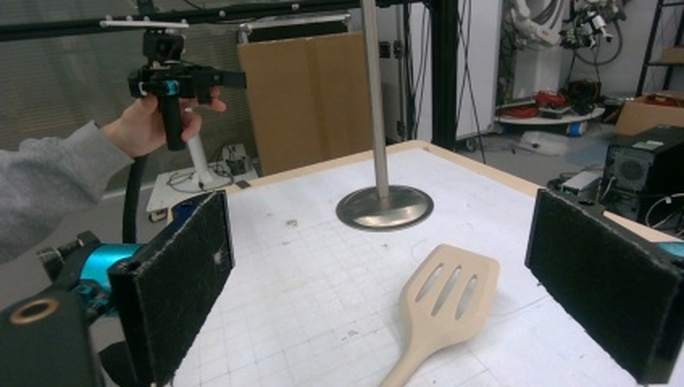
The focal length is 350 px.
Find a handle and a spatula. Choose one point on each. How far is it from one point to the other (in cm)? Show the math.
Handle: at (170, 107), depth ≈ 45.2 cm
Spatula: at (449, 287), depth ≈ 33.5 cm
Offset in the image plane ≈ 38.3 cm
Depth offset = 45.2 - 33.5 = 11.7 cm
Distance = sqrt(offset in the image plane^2 + depth offset^2) = sqrt(38.3^2 + 11.7^2) = 40.0 cm
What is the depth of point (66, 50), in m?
2.133
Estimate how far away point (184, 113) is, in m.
0.491
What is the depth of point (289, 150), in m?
2.020
